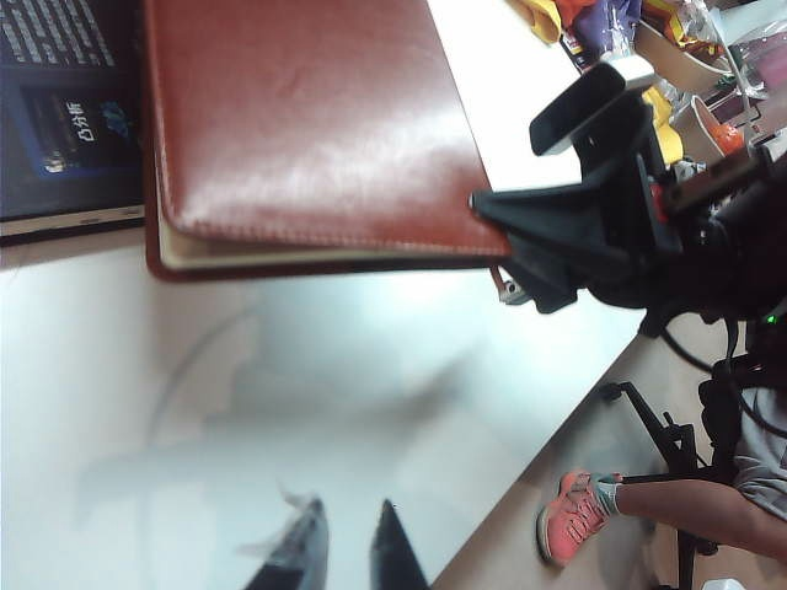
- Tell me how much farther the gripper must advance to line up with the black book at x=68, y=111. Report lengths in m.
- 0.193 meters
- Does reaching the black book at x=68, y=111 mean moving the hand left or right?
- left
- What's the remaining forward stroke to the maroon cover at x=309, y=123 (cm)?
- 16.1 centimeters
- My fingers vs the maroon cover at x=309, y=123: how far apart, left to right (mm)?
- 30 millimeters to the left
